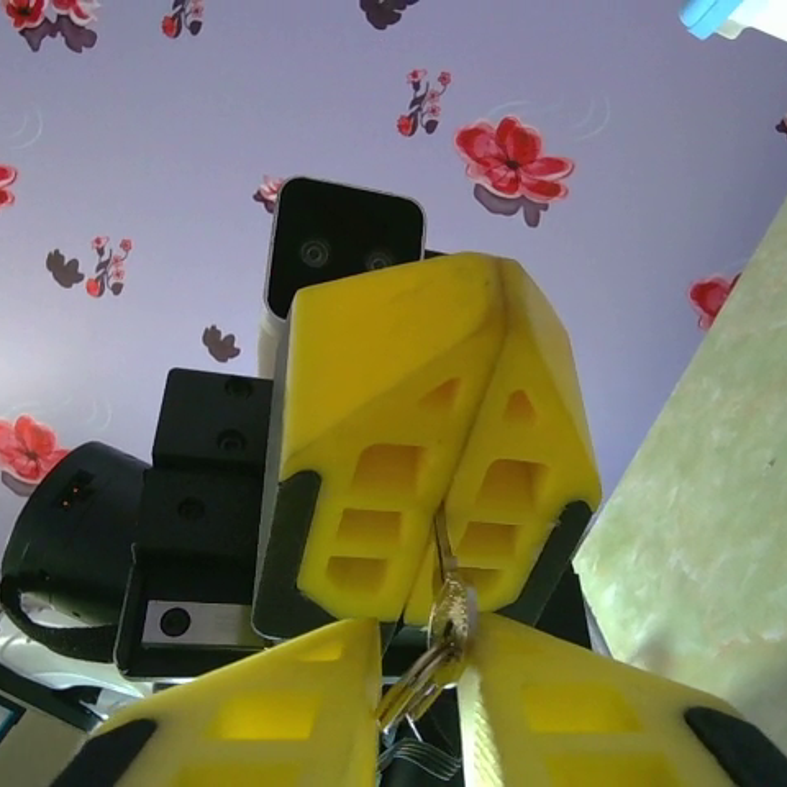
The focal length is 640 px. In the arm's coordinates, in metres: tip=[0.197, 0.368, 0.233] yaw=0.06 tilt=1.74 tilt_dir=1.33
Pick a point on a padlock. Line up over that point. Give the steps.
Padlock: pixel (446, 627)
Where the gripper would land: (418, 644)
Error right in the image ≈ 0.006 m
Error up in the image ≈ -0.005 m (measured in the arm's xy plane; from this camera angle, the point appears above the landing spot)
Image right, in the arm's axes = (cos(yaw), sin(yaw)) = (cos(0.06), sin(0.06)) = (0.998, 0.060)
Image up, in the arm's axes = (-sin(yaw), cos(yaw)) = (-0.060, 0.998)
Move = error right × image right + error up × image up = 0.006 × (0.998, 0.060) + (-0.005) × (-0.060, 0.998) = (0.006, -0.005) m
Target = tip + move = (0.197, 0.368) + (0.006, -0.005) = (0.203, 0.363) m
Distance to move = √(0.006² + (-0.005)²) = 0.008 m
Lined up before the move (within 0.02 m)? 0.008 < 0.02, so yes
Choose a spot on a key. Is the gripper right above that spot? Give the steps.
Key: pixel (443, 559)
Where the gripper would land: (418, 644)
Error right in the image ≈ 0.011 m
Error up in the image ≈ 0.004 m
Image right, in the arm's axes = (cos(yaw), sin(yaw)) = (cos(0.06), sin(0.06)) = (0.998, 0.060)
Image up, in the arm's axes = (-sin(yaw), cos(yaw)) = (-0.060, 0.998)
Move = error right × image right + error up × image up = 0.011 × (0.998, 0.060) + 0.004 × (-0.060, 0.998) = (0.011, 0.005) m
Target = tip + move = (0.197, 0.368) + (0.011, 0.005) = (0.208, 0.373) m
Distance to move = √(0.011² + 0.005²) = 0.012 m
Lined up (within 0.02 m)? 0.012 < 0.02, so yes
